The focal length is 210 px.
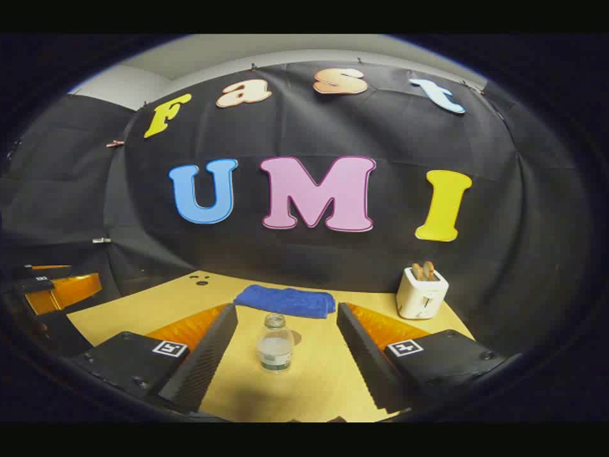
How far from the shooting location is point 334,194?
70.2cm

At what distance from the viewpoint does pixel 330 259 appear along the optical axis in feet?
2.50

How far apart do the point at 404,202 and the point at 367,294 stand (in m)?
0.42

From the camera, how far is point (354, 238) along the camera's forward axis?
2.382ft

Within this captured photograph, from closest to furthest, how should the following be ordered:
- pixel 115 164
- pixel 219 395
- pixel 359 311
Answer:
1. pixel 359 311
2. pixel 219 395
3. pixel 115 164

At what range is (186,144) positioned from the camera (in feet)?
2.29

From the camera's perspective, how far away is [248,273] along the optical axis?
0.84 meters

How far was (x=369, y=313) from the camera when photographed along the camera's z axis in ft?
0.41

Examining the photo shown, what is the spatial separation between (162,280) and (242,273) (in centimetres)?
40.3

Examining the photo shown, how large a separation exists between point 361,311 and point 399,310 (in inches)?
24.92

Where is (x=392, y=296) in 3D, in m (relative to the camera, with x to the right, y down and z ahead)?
(0.365, 0.295, 0.748)

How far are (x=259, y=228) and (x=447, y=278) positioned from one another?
791 millimetres

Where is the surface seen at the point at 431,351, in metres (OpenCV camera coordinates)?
(0.061, 0.060, 0.065)

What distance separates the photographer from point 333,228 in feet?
2.40

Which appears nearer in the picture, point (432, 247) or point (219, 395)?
point (219, 395)

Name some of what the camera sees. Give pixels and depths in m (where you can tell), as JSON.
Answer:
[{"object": "white toaster", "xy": [422, 294], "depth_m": 0.547}, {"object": "folded blue towel", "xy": [286, 300]}, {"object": "clear water bottle", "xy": [275, 346]}]

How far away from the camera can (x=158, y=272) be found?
0.76 metres
